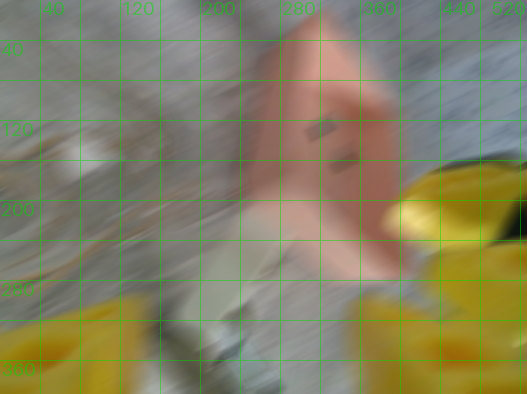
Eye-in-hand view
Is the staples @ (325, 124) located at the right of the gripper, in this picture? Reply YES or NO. YES
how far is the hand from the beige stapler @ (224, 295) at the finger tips 2.3 cm
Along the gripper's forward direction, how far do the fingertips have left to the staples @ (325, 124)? 23.5 cm
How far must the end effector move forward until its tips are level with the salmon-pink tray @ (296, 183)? 9.6 cm
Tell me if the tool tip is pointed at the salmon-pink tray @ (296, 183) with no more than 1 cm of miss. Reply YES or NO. NO
